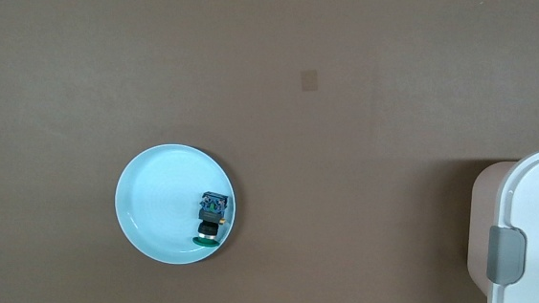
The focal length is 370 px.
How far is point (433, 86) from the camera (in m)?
0.534
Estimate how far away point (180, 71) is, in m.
0.549
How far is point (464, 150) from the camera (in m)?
0.544
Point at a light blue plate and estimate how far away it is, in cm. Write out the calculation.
Position in the image: (163, 183)
Edge pixels: (115, 204), (234, 204)
Size in the image = 234 - 115 = 119 px
Actual size ≈ 18.1 cm
Depth = focal length * actual size / size in the image = 370 * 18.1 / 119 = 56.3 cm
